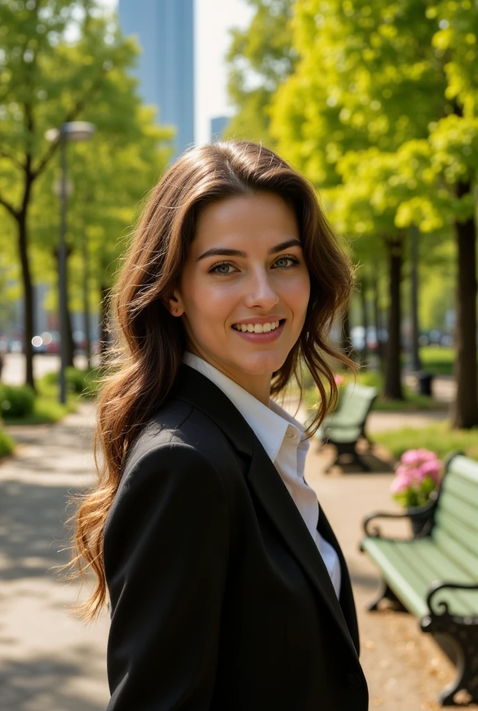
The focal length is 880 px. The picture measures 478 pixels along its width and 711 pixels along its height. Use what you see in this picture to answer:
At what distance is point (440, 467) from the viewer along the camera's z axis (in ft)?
23.8

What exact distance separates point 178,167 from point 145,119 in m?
35.7

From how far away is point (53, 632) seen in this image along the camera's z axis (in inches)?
215

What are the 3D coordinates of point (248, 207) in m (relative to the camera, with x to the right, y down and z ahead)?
(0.02, -0.31, 1.83)

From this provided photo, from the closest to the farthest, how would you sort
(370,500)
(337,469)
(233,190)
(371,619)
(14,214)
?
(233,190) < (371,619) < (370,500) < (337,469) < (14,214)

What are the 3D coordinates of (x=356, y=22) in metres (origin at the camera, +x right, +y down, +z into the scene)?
(1.58, -4.47, 11.86)

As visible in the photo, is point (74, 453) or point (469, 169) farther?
point (74, 453)

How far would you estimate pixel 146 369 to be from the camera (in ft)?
5.98

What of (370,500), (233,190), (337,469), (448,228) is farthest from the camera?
(448,228)

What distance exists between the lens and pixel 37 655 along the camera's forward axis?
16.6ft

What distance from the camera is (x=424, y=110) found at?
12.4 m

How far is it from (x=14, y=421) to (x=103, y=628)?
42.8 ft

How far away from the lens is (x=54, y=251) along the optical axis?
3084 cm

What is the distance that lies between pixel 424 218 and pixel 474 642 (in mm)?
9014

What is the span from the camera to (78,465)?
41.5 feet

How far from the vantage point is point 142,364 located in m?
1.85

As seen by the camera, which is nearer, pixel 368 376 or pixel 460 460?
pixel 460 460

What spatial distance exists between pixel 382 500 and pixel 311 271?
26.5 feet

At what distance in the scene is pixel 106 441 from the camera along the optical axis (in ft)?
6.20

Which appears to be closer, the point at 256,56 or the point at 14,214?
the point at 14,214

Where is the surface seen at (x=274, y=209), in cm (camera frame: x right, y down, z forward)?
(8, -31, 190)

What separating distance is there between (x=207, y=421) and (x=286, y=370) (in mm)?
889

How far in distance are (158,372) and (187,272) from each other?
225mm
